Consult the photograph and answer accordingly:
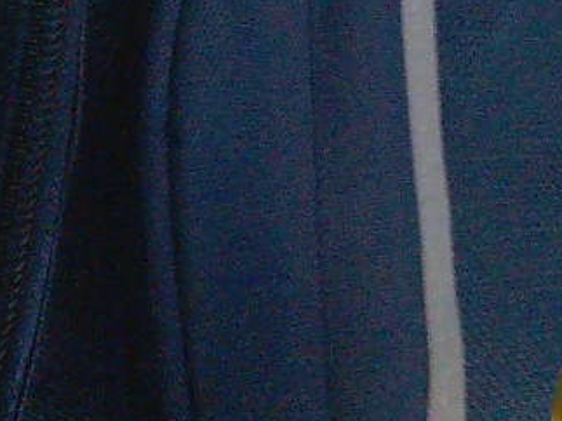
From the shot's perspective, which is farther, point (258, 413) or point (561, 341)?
point (561, 341)

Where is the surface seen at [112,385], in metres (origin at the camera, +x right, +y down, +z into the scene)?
(-0.027, 0.027, 0.109)

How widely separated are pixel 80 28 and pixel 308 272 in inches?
2.22

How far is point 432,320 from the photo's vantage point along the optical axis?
0.134 meters

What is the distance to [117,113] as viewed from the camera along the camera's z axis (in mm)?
107

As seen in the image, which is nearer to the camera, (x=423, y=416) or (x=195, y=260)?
(x=195, y=260)

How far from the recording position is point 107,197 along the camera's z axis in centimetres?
10.7

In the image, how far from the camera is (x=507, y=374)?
0.144 metres

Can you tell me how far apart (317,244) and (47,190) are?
0.050m

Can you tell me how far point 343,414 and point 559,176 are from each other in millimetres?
73

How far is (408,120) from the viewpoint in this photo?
0.130 meters

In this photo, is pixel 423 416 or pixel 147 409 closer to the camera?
pixel 147 409

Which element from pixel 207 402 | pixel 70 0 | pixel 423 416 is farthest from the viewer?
pixel 423 416

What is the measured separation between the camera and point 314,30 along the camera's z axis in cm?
11.8

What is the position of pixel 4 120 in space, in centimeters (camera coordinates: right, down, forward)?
(-3.8, -1.2, 9.0)

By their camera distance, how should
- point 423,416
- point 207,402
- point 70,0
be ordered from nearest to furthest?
point 70,0 → point 207,402 → point 423,416

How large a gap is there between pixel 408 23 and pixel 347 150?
28mm

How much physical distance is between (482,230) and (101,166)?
0.079 metres

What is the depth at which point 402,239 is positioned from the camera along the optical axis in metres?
0.130

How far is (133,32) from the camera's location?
10.6cm

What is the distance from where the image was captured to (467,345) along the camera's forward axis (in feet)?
0.455

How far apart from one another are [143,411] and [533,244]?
0.089m

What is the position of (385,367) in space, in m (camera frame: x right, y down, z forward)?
(0.019, 0.028, 0.129)
